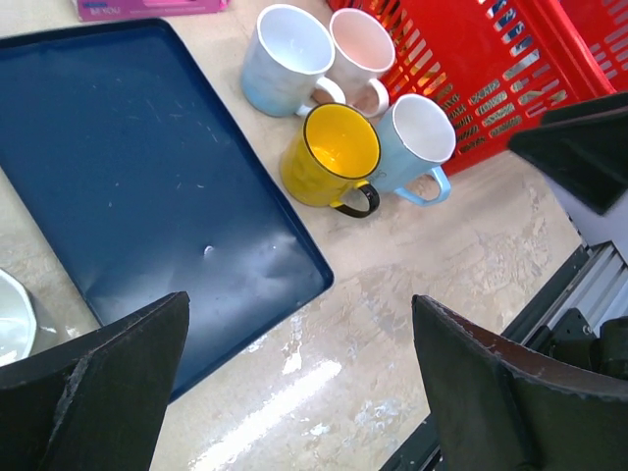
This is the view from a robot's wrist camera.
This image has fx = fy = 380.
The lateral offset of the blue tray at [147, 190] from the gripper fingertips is 160 mm left.
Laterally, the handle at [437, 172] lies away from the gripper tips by 135 mm right.
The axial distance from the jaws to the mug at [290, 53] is 373 mm.
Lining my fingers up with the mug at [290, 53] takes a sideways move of 23 mm left.
